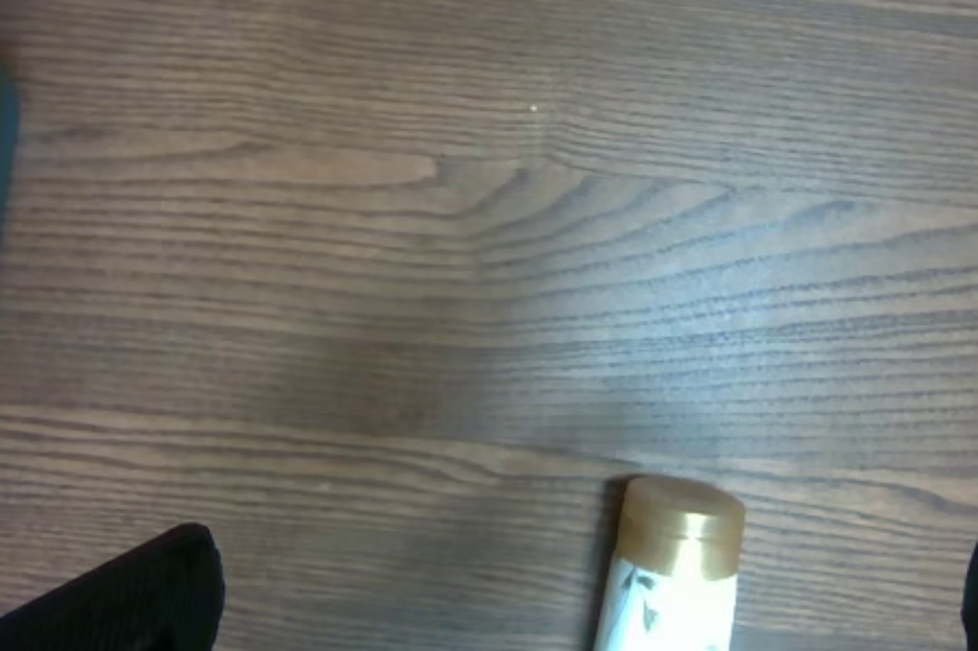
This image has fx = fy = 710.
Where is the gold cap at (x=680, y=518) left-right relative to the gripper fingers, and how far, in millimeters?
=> My estimate is 36 millimeters to the right.
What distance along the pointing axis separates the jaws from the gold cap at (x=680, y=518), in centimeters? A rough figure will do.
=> Close to 13 centimeters.
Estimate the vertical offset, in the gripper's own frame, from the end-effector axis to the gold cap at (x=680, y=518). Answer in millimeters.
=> You'd move 109 millimeters down.
